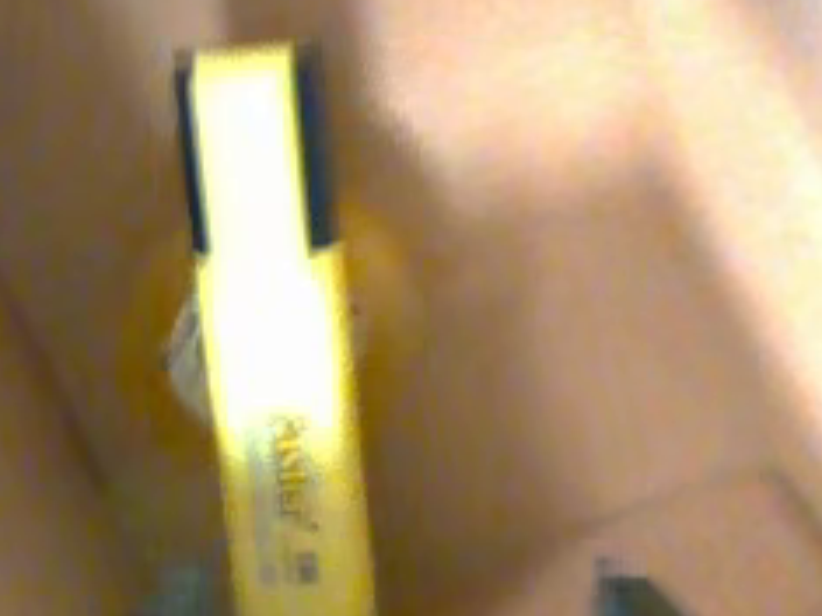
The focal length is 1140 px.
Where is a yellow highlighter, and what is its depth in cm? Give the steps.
Position in the image: (250, 89)
Edge pixels: (206, 367), (353, 352)
Span in pixels = √((353 - 206)² + (367 - 352)²) = 148 px
True span ≈ 2.5 cm
Depth = focal length · true span / span in pixels = 1140 · 2.5 / 148 = 19.3 cm
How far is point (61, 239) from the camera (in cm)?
22.2
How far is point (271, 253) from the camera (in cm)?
18.8
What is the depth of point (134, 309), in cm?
22.5
